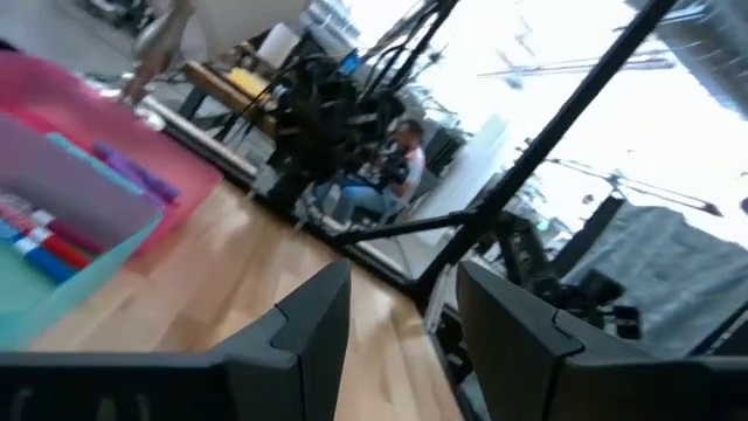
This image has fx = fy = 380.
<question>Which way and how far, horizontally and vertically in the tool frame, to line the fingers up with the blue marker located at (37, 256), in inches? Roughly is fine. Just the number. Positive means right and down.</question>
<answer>(-11, 3)</answer>
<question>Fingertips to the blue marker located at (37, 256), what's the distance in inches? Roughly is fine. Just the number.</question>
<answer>13</answer>
